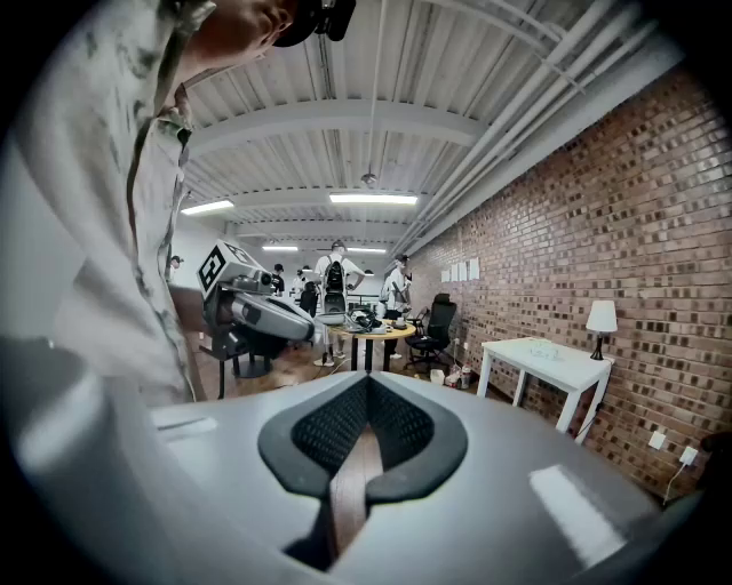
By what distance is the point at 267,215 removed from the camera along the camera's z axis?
3.65 meters

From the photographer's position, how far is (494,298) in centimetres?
189.7

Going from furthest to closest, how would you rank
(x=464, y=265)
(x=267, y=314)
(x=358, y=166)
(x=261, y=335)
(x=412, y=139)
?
(x=464, y=265)
(x=358, y=166)
(x=412, y=139)
(x=261, y=335)
(x=267, y=314)

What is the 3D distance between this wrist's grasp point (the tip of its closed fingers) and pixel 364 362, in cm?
279.6

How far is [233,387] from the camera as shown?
1.52 metres

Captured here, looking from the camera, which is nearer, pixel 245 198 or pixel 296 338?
pixel 296 338

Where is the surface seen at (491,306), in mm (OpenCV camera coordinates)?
(1591, 235, 1961)

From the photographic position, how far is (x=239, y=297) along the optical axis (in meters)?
0.18

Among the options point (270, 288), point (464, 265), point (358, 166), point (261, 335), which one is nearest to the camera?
point (261, 335)

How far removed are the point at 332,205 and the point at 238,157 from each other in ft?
5.80

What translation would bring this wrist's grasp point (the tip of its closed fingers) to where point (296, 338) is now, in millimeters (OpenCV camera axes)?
(-73, 3, 73)

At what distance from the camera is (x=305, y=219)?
410.7cm

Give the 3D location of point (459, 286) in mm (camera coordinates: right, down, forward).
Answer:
(1629, -45, 2894)

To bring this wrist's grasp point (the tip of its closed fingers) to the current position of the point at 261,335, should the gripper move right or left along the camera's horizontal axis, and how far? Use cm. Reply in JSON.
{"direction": "left", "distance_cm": 13.2}

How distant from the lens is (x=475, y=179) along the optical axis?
1681mm

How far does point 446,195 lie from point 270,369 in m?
3.56

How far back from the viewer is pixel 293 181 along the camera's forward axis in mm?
2455

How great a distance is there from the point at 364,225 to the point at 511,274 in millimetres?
3486

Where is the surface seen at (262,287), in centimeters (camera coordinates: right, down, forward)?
(-15.2, -0.2, 22.5)

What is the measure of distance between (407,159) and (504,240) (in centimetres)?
159.7

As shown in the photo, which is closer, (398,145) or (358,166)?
(398,145)

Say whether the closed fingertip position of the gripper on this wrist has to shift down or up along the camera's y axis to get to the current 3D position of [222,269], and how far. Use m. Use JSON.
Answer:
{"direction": "up", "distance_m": 0.078}

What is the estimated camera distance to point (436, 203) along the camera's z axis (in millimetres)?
2606

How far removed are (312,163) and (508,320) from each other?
321.6 cm

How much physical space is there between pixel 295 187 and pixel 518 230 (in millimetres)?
3335

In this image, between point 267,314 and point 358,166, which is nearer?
point 267,314

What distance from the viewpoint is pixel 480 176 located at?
5.363 ft
